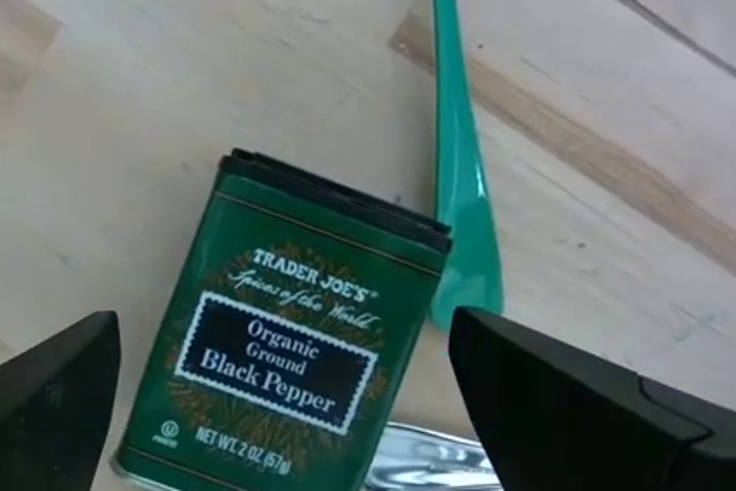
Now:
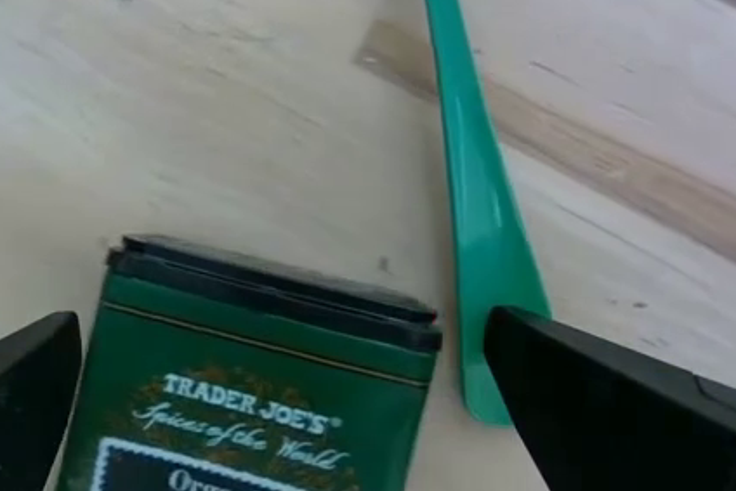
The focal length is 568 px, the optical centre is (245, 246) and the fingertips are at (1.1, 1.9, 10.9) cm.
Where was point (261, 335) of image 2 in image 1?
[330, 227]
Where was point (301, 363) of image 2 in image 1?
[355, 250]
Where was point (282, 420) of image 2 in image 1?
[335, 290]
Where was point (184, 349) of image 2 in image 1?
[272, 232]
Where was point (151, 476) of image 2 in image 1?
[235, 323]
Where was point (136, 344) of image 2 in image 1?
[237, 225]
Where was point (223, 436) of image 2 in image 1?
[291, 298]
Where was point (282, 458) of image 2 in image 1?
[332, 318]
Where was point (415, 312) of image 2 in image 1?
[438, 223]
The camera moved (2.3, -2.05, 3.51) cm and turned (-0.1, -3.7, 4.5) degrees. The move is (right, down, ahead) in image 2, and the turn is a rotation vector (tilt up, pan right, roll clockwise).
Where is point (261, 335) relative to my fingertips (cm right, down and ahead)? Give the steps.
Match in image 1: (330, 227)
Lens distortion: small
Corrected for the turn = (330, 227) rotated by (0.1, 3.7, -4.5) degrees = (366, 218)
Parallax in y = 218 - 335 = -117 px
Pixels from centre = 218 - 246 = -28 px
Depth = (focal length · move down - pixels from centre · move ahead) / parallax = (568 · (-2.05) - (-28) · 3.51) / (-117) = (-1164.4 - (-98.28)) / (-117) = -1066.12 / (-117) = 9.1 cm
Right of the camera = (x - centre x) · depth / focal length = (261 - 245) · 9.1 / 568 = 0.3 cm
Down from the camera = (y - centre y) · depth / focal length = (335 - 246) · 9.1 / 568 = 1.4 cm
From the fingertips = (right, down, depth) - fingertips = (0.3, 1.4, 9.1) - (1.1, 1.9, 10.9) = (-0.8, -0.5, -1.8) cm
Would closing now pinch that exact spot? maybe
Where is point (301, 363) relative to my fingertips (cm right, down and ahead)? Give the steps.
Match in image 1: (355, 250)
Lens distortion: small
Corrected for the turn = (355, 250) rotated by (0.1, 3.7, -4.5) degrees = (393, 239)
Parallax in y = 239 - 363 = -124 px
Pixels from centre = 239 - 246 = -7 px
Depth = (focal length · move down - pixels from centre · move ahead) / parallax = (568 · (-2.05) - (-7) · 3.51) / (-124) = (-1164.4 - (-24.57)) / (-124) = -1139.83 / (-124) = 9.2 cm
Right of the camera = (x - centre x) · depth / focal length = (301 - 245) · 9.2 / 568 = 0.9 cm
Down from the camera = (y - centre y) · depth / focal length = (363 - 246) · 9.2 / 568 = 1.9 cm
From the fingertips = (right, down, depth) - fingertips = (0.9, 1.9, 9.2) - (1.1, 1.9, 10.9) = (-0.2, 0.0, -1.7) cm
Would closing now pinch that exact spot? yes
